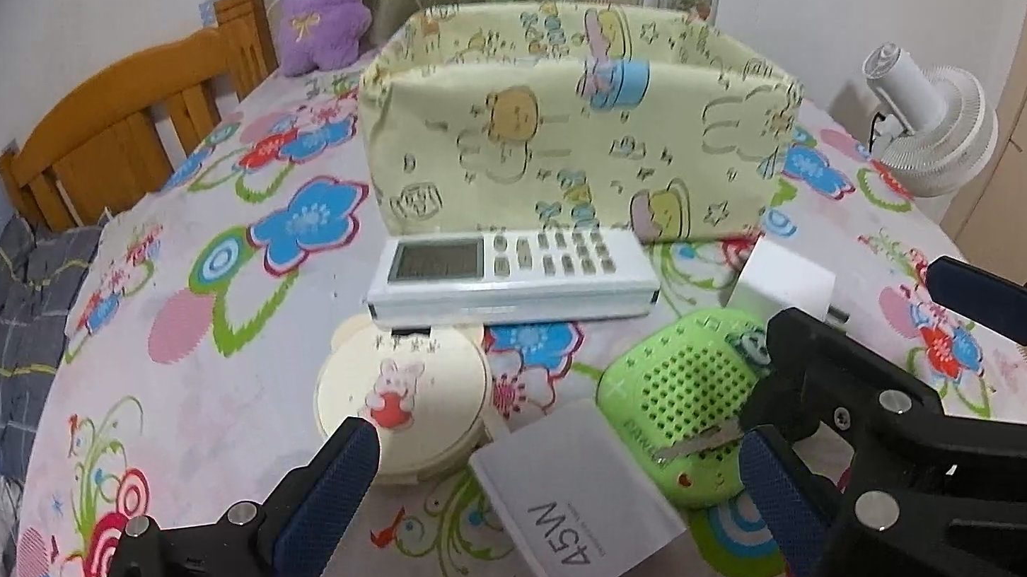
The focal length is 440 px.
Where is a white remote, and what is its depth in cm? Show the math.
Location: (490, 277)
Opposite edges: (372, 283), (653, 270)
Span in the image = √((653 - 372)² + (283 - 270)²) = 281 px
Actual span ≈ 11.7 cm
Depth = focal length × actual span / span in the image = 440 × 11.7 / 281 = 18.3 cm
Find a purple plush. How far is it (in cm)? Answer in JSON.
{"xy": [325, 18], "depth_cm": 39.7}
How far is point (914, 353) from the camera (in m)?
0.181
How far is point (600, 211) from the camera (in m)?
0.200
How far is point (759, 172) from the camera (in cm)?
19.1
